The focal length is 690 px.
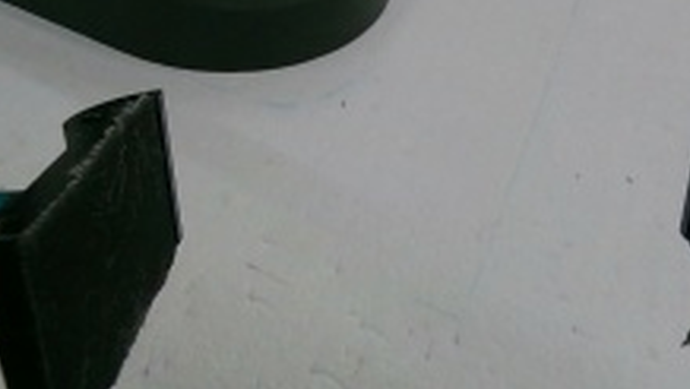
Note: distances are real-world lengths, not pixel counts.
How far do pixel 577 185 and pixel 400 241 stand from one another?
0.073m

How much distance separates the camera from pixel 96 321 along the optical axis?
82mm

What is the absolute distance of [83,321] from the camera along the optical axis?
7.9 cm

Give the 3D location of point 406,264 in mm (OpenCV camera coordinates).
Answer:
(20, 22, 216)

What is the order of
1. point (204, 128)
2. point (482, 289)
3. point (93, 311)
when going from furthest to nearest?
point (204, 128) > point (482, 289) > point (93, 311)

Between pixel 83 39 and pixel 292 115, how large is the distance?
0.090m

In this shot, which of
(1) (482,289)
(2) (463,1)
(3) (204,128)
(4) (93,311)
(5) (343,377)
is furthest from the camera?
(2) (463,1)

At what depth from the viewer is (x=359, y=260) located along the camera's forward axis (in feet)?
0.707

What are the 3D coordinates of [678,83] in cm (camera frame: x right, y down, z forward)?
(14.5, -4.8, 28.9)

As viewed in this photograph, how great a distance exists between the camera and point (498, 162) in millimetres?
248

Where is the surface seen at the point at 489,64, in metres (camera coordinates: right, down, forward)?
(0.061, -0.055, 0.285)

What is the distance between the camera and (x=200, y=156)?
23.7 centimetres

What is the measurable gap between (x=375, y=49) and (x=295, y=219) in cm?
9.5

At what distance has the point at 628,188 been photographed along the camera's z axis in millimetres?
247

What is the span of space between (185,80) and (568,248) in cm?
15.1

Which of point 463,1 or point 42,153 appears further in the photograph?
point 463,1

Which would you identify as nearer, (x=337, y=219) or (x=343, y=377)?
(x=343, y=377)

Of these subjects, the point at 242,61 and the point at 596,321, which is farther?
the point at 242,61

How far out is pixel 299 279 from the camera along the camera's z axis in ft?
0.686

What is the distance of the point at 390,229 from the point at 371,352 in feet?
0.147

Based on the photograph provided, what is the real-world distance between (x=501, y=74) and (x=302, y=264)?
0.415 feet

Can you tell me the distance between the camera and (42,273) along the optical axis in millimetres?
72

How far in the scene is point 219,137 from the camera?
0.799 feet
